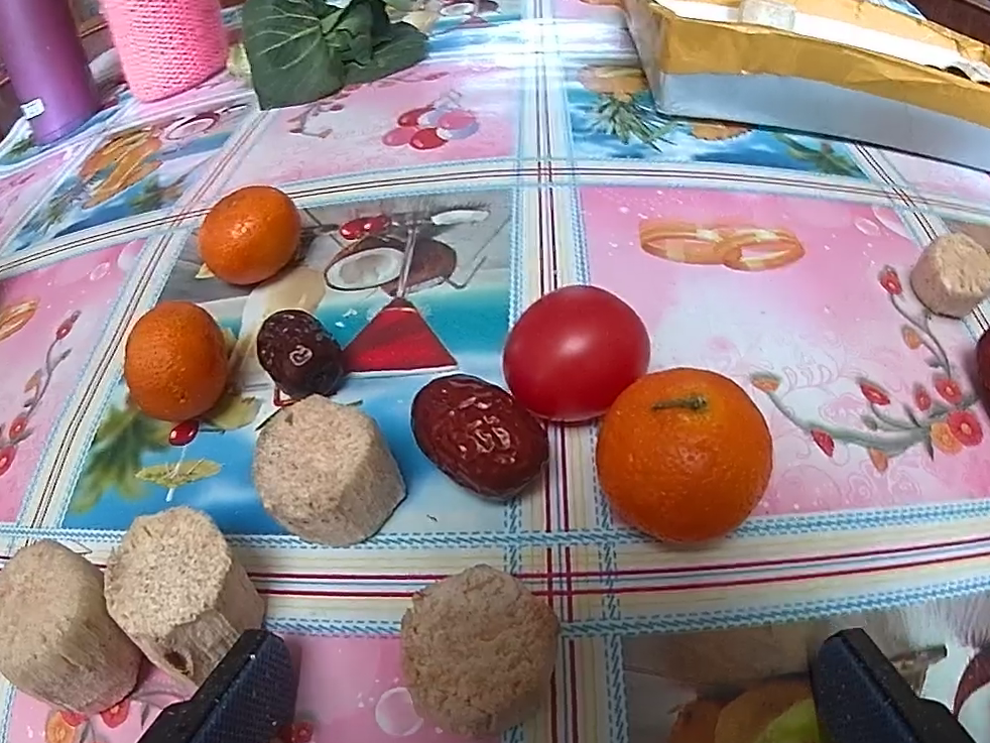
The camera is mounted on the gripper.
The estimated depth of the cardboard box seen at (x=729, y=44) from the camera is 19.9 cm.
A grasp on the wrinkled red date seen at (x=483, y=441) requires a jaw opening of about 2.1 cm.
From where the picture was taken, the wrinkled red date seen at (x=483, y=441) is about 12.3 cm away.
